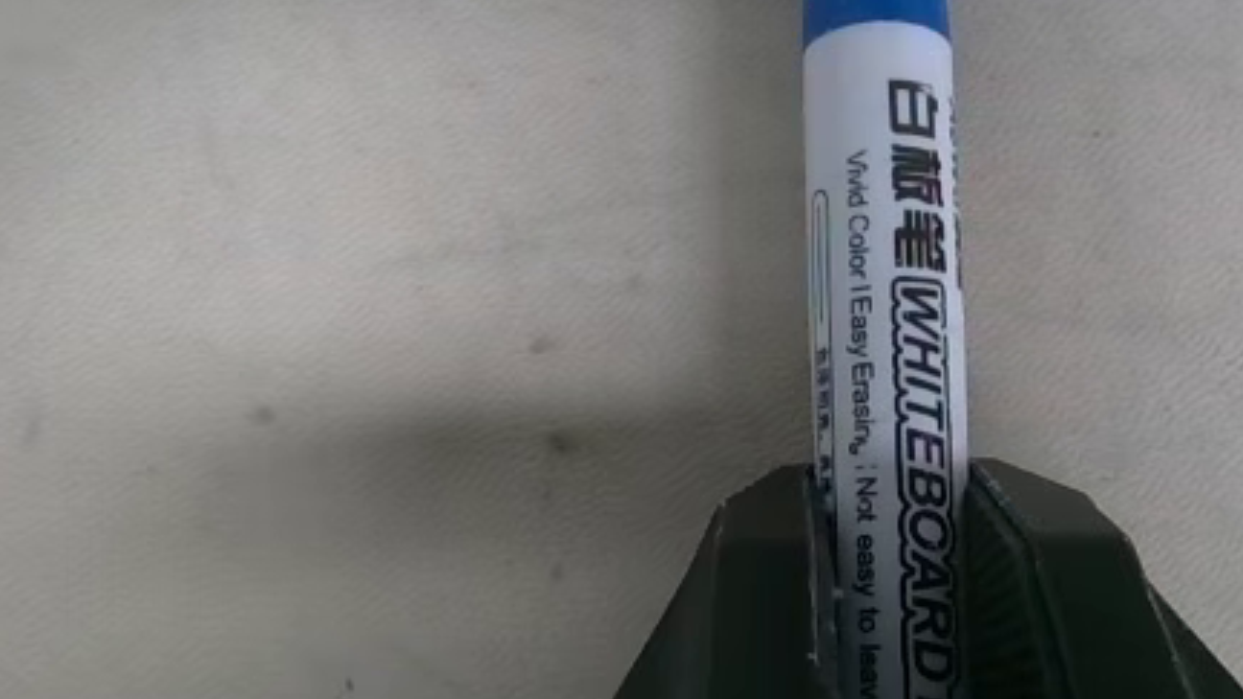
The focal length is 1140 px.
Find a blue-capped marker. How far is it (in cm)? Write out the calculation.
Pixel: (879, 38)
Edges: (816, 409), (965, 402)
Apparent size = sqrt((965 - 816)**2 + (409 - 402)**2) = 149 px
Actual size ~ 1.2 cm
Distance from the camera = focal length * actual size / apparent size = 1140 * 1.2 / 149 = 9.2 cm
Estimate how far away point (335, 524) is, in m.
0.10
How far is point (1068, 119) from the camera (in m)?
0.11
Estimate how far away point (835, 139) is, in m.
0.10
